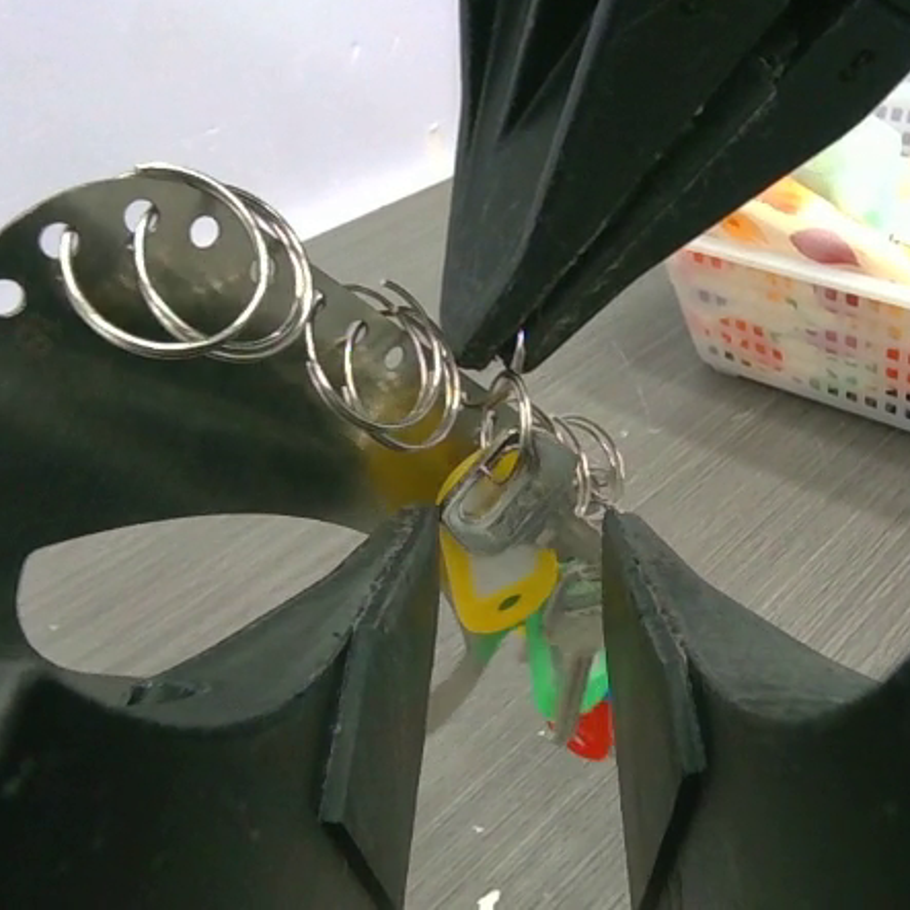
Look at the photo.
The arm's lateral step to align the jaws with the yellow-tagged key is 0.4 centimetres left.
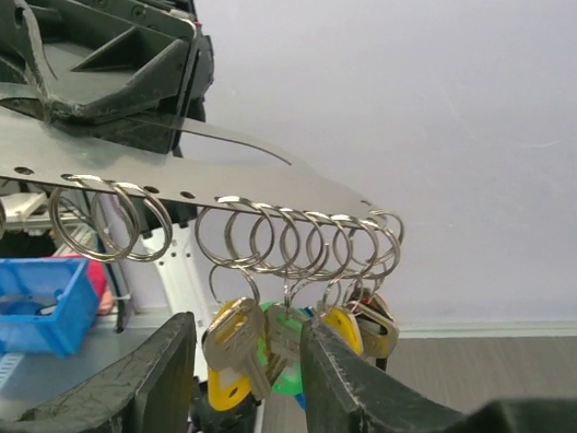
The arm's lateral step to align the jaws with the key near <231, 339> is 0.5 centimetres left.
